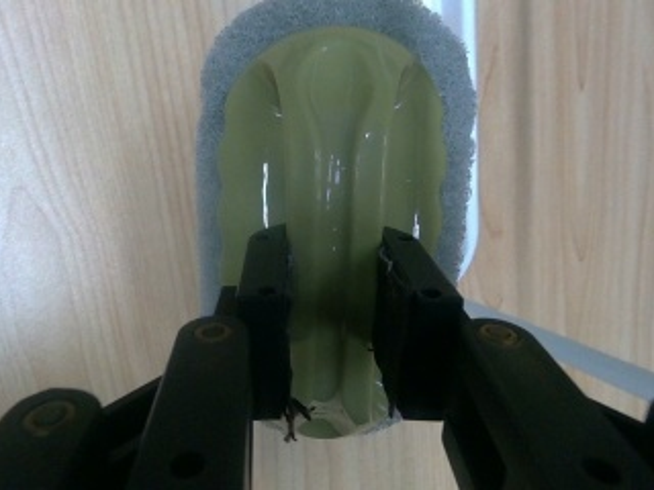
How far back from the lens is the pale green scrubber at (334, 133)?
A) 89 mm B) 46 mm C) 172 mm
Answer: A) 89 mm
farther from camera: the spot at pixel (616, 227) or the spot at pixel (137, 52)?
A) the spot at pixel (137, 52) B) the spot at pixel (616, 227)
Answer: B) the spot at pixel (616, 227)
does the camera sit more than 200 mm from the spot at pixel (209, 227)
A) No B) Yes
Answer: A) No
Please identify which of the spot at pixel (499, 233) and the spot at pixel (317, 184) is nearest the camera.
A) the spot at pixel (499, 233) B) the spot at pixel (317, 184)
Answer: B) the spot at pixel (317, 184)
How far is the pale green scrubber at (334, 133) away from the spot at pixel (317, 184) (millimeters)?
Answer: 11 mm.
how far is the spot at pixel (616, 227) from the spot at pixel (528, 58) in real life
A) 123 mm B) 371 mm C) 644 mm D) 213 mm
Answer: A) 123 mm
Say the depth of the spot at pixel (528, 58).
A) 239 mm B) 56 mm C) 116 mm
Answer: A) 239 mm
How far is the spot at pixel (156, 205) from the spot at pixel (499, 233)?
A) 181 mm B) 63 mm C) 107 mm
Answer: A) 181 mm
